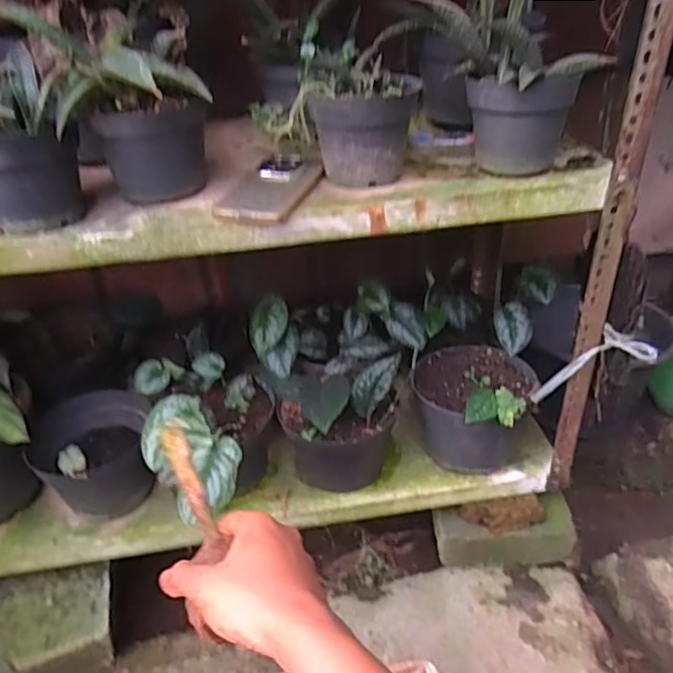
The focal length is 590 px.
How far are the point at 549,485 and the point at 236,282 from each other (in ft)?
2.15

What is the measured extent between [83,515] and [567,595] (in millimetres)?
721

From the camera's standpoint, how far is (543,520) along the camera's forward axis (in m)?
0.89

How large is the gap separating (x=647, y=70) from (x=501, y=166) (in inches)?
6.20

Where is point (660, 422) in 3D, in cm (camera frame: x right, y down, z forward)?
(62.5, 16.6, 113.7)

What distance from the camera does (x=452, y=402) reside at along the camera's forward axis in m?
0.87

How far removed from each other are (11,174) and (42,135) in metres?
0.05

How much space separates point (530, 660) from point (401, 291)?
2.130ft

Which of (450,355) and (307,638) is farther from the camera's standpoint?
(450,355)

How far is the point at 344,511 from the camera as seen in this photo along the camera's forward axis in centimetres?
84.9

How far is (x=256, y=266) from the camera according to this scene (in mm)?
1124

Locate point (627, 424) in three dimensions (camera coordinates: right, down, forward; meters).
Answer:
(0.559, 0.169, 1.132)

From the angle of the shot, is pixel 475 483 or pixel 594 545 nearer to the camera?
pixel 475 483

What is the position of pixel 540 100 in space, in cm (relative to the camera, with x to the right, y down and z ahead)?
(20.6, -23.7, 59.3)

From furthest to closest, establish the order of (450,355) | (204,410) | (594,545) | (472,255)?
(594,545), (472,255), (450,355), (204,410)

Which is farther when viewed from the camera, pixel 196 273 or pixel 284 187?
pixel 196 273

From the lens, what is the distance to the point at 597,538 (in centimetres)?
114.9

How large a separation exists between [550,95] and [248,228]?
0.33 meters

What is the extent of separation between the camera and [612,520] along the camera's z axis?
1.14m

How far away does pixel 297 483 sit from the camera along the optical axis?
89.4 centimetres

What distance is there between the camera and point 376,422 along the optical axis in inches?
32.97

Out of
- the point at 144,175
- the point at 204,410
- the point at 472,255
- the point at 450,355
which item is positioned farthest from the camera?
the point at 472,255

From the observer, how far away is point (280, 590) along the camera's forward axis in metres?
0.36
